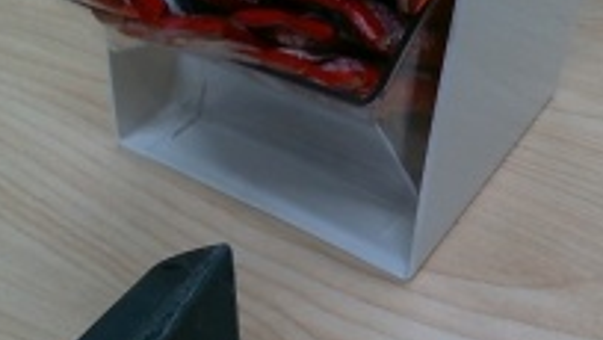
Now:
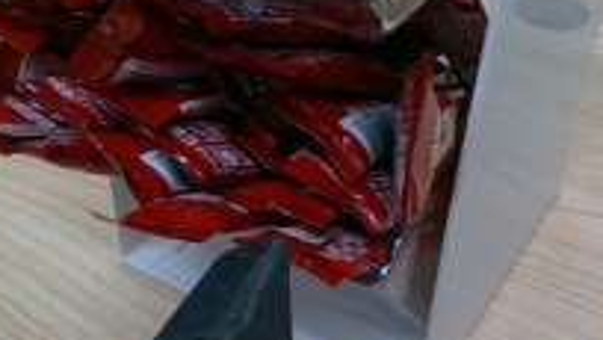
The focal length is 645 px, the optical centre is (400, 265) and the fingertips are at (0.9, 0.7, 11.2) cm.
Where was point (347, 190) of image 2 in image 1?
[345, 7]
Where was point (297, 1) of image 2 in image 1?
out of view
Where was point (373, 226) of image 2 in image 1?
[371, 42]
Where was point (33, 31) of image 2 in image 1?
out of view
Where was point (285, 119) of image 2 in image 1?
out of view
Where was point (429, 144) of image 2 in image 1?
out of view
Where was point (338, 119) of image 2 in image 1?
out of view
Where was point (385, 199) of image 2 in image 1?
[383, 20]
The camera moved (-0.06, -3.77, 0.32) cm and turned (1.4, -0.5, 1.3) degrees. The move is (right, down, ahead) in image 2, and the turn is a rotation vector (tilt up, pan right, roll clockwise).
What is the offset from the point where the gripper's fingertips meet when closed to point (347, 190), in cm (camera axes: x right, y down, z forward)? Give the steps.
Match in image 1: (345, 7)
Lens distortion: small
Corrected for the turn = (345, 7) rotated by (-1.4, 0.5, -1.3) degrees = (346, 27)
Disparity in y = 27 − 190 = -163 px
Pixels from centre = 27 − 265 = -238 px
Depth = (focal length × move down − pixels from centre × move ahead) ÷ disparity = (645 × (-3.77) − (-238) × 0.32) ÷ (-163) = (-2431.65 − (-76.16)) ÷ (-163) = -2355.49 ÷ (-163) = 14.5 cm
Right of the camera = (x − centre x) × depth ÷ focal length = (347 − 400) × 14.5 ÷ 645 = -1.2 cm
Down from the camera = (y − centre y) × depth ÷ focal length = (190 − 265) × 14.5 ÷ 645 = -1.7 cm
From the fingertips = (right, down, depth) − fingertips = (-1.2, -1.7, 14.5) − (0.9, 0.7, 11.2) = (-2.1, -2.4, 3.3) cm
Between the fingers? no
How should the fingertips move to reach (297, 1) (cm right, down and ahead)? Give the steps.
Match in image 1: out of view, so can't triangulate
Depth ≈ 12.2 cm
Right of the camera = (x − centre x) × depth ÷ focal length = (297 − 400) × 12.2 ÷ 645 = -1.9 cm
Down from the camera = (y − centre y) × depth ÷ focal length = (1 − 265) × 12.2 ÷ 645 = -5.0 cm
From the fingertips = (right, down, depth) − fingertips = (-1.9, -5.0, 12.2) − (0.9, 0.7, 11.2) = (-2.8, -5.7, 1.0) cm
Between the fingers? no
